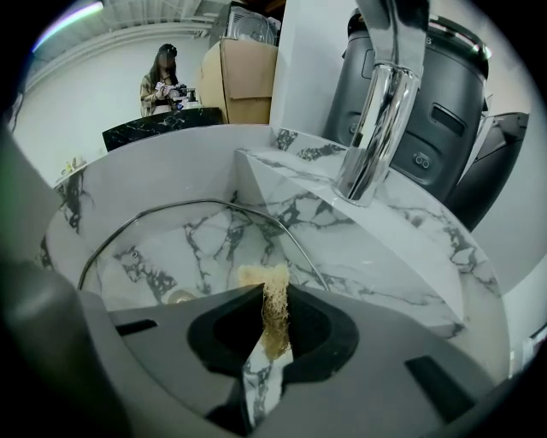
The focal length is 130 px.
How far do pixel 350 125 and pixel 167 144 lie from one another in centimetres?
52.3

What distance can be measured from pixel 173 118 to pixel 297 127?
0.551 metres

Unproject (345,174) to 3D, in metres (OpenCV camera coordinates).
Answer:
(0.074, -0.047, 0.120)

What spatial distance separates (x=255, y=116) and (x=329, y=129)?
33.9 cm

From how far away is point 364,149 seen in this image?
0.096 m

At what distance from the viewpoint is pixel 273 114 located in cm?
49.8

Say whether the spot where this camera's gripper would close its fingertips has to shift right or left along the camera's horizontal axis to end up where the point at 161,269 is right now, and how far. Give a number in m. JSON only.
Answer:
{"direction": "left", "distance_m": 0.171}

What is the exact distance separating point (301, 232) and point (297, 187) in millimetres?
56

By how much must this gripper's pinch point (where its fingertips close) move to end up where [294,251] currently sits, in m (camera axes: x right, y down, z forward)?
(0.036, -0.007, 0.081)

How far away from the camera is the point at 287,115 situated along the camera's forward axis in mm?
479

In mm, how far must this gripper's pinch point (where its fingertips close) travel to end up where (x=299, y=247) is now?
80

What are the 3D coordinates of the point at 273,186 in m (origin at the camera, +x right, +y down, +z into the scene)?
(-0.001, -0.044, 0.168)

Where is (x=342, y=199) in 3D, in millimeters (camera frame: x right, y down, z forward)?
(69, -21, 123)

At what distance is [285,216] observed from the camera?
17.3 cm

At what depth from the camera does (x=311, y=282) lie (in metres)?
0.179

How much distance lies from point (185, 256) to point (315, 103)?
0.811 metres

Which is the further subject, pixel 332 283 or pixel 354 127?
pixel 354 127

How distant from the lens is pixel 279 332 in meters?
0.094

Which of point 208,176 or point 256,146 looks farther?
point 256,146

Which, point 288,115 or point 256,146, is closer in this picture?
point 256,146

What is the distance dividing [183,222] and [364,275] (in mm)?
300

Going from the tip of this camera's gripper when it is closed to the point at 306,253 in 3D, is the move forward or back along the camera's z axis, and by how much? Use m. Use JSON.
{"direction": "forward", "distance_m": 0.062}

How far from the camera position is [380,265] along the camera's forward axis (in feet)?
0.302

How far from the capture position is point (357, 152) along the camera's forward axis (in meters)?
0.103

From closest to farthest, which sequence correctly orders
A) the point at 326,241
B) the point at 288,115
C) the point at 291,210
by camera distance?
1. the point at 326,241
2. the point at 291,210
3. the point at 288,115

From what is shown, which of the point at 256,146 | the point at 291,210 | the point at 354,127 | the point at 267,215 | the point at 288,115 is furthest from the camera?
the point at 288,115

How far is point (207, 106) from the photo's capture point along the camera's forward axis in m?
0.444
